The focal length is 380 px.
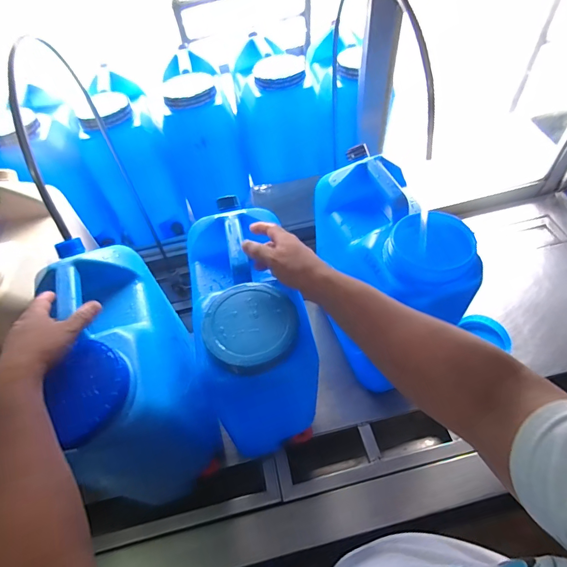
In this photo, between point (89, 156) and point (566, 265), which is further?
point (566, 265)

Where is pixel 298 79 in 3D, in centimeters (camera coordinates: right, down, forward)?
(3.2, -44.9, 82.8)

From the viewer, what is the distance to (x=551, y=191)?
1111 millimetres

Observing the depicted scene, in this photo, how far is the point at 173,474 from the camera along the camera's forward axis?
657mm

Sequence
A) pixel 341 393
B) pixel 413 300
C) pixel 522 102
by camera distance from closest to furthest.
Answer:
pixel 413 300
pixel 341 393
pixel 522 102

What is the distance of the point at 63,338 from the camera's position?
423 mm

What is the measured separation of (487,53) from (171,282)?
1397 millimetres

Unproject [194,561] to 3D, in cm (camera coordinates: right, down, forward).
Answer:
(-17.7, 55.2, 74.6)

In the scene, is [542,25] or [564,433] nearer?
[564,433]

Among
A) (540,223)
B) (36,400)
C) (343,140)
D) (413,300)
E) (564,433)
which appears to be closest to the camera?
(564,433)

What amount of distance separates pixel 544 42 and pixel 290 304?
4.300 ft

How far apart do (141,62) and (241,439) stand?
962mm

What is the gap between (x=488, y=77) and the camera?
143.9 centimetres

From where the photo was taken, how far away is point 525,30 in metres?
1.219

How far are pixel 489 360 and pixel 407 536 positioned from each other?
0.780 feet

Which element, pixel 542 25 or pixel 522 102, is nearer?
pixel 542 25

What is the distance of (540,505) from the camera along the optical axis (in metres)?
0.267

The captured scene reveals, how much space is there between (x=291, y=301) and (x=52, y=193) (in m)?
0.558

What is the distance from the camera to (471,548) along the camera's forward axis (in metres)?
0.397

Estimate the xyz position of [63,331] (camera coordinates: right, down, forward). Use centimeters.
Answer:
(-25.0, 5.5, 42.7)

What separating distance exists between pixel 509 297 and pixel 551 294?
0.347 feet

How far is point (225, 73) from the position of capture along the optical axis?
1013 millimetres

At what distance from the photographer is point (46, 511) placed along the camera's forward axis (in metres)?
0.287
